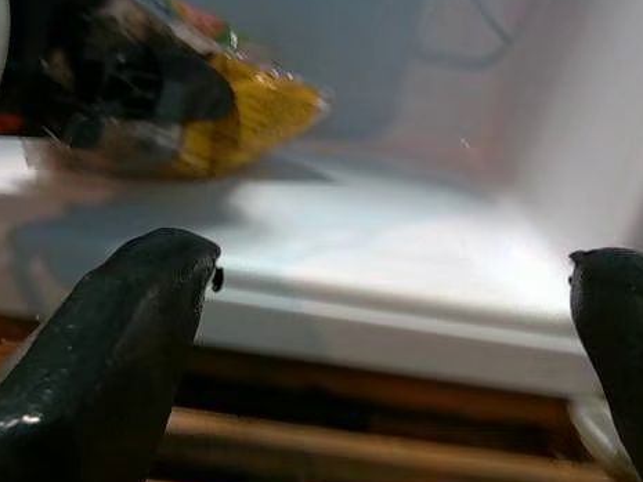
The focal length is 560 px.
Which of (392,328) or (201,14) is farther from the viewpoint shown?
(201,14)

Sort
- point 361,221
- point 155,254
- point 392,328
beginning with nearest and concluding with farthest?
1. point 155,254
2. point 392,328
3. point 361,221

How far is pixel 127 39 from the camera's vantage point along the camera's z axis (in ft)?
0.707

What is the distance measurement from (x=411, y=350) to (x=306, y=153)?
0.153 m

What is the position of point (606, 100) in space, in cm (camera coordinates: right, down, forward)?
(10.9, -5.4, 20.6)

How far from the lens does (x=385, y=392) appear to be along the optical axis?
0.204 m

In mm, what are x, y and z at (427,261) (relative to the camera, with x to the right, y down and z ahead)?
(41, 8, 217)

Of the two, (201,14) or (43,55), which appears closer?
(43,55)

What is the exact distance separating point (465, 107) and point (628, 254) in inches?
10.71

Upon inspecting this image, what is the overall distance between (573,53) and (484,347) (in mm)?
140

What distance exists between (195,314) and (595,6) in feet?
0.705

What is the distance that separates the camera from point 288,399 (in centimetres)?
20.1

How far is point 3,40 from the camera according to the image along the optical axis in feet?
0.545

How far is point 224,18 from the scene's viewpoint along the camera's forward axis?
342mm

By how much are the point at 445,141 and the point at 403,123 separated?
30 mm

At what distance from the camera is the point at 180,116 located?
9.73 inches

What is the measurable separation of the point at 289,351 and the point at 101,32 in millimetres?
137

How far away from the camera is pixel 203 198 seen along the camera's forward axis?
0.791ft

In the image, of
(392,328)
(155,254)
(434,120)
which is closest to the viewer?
(155,254)

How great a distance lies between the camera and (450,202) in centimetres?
27.4

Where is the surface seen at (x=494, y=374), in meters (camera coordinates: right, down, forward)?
(0.060, 0.047, 0.195)

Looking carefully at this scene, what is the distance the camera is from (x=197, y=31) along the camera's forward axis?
0.793 ft
